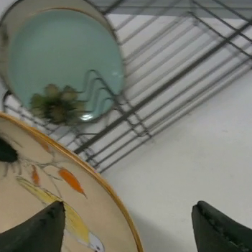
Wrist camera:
I need the approach-axis distance from the fingertips to the pale aqua plate at (62, 60). Round it.
36 centimetres in the pointing direction.
Looking at the gripper, is the pale aqua plate at (62, 60) off to its left or its right?
Left, as far as I can tell.
